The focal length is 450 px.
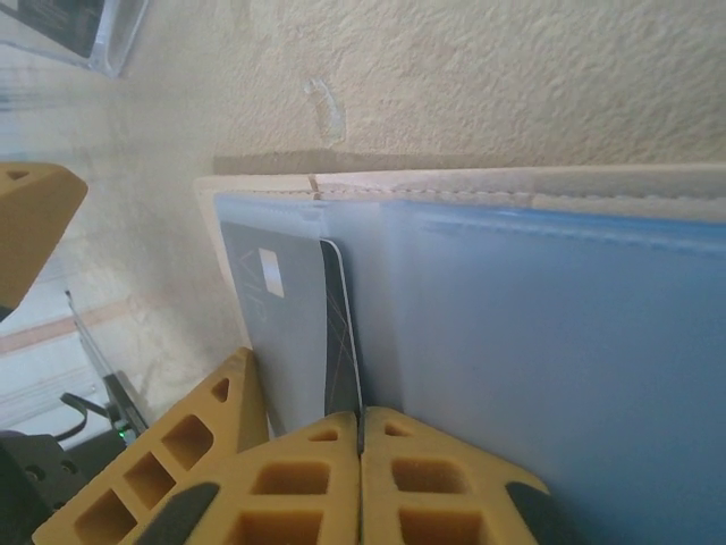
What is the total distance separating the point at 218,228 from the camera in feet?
0.460

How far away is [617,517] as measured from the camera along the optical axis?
0.061 m

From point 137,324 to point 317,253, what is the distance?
0.236 m

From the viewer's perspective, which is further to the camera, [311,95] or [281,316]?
[281,316]

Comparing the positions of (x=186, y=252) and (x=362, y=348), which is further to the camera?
(x=186, y=252)

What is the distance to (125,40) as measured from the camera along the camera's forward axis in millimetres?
154

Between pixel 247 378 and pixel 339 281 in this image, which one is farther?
pixel 247 378

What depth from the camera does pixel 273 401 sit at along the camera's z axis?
135 millimetres

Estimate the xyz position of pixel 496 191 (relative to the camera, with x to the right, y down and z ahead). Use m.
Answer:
(0.019, -0.011, 0.063)

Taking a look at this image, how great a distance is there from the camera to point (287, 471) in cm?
7.3

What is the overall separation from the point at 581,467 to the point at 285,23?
93mm

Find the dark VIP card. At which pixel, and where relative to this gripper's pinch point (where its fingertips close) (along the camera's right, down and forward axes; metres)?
[340, 329], offset (-0.005, -0.021, 0.005)

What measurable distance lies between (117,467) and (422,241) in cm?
9.2

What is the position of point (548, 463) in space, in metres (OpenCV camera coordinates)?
(0.028, 0.029, 0.067)

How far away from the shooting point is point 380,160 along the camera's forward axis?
3.12 inches

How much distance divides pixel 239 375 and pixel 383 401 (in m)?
0.046

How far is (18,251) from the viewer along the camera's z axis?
16.2 centimetres

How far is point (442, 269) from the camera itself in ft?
0.238
